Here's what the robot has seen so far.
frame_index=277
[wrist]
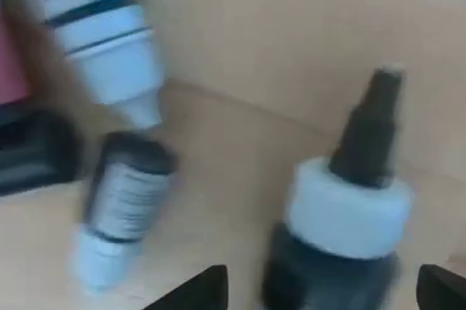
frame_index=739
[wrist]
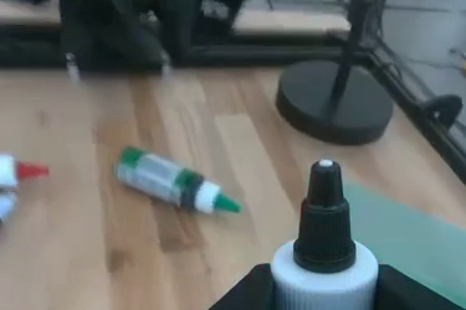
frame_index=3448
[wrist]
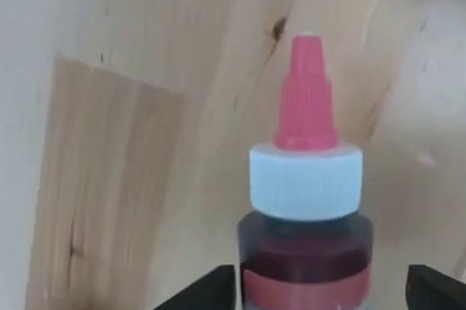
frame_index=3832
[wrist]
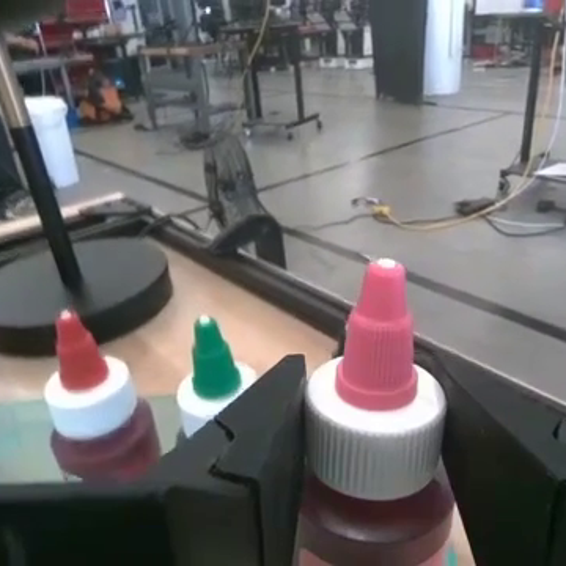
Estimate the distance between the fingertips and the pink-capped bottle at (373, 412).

2 cm

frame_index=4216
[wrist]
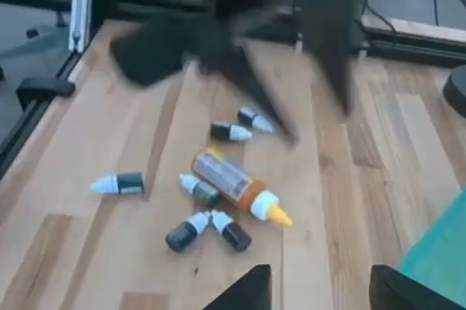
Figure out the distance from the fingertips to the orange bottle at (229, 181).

29 cm

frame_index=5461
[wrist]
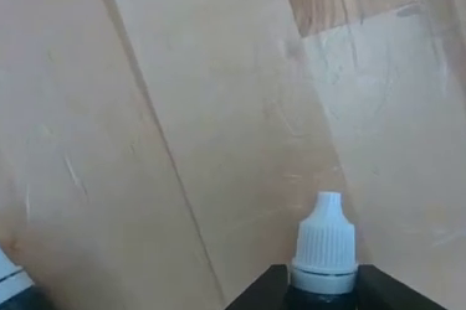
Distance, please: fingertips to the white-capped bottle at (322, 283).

1 cm

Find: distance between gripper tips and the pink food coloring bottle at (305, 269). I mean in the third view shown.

2 cm

